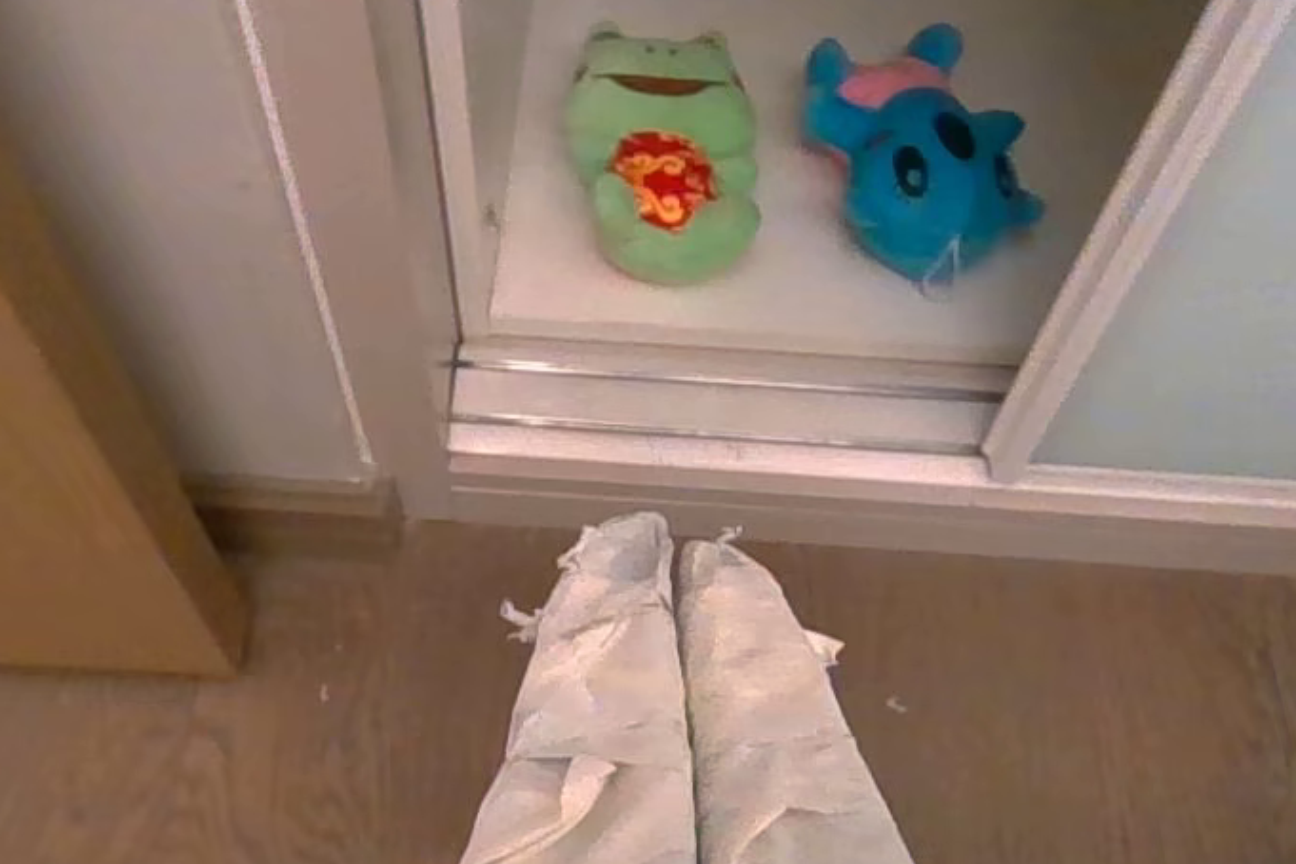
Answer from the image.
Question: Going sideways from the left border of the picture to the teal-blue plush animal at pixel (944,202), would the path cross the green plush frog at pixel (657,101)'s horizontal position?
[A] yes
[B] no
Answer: [A]

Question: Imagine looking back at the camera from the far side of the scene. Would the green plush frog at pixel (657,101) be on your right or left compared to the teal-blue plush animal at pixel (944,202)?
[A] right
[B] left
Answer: [A]

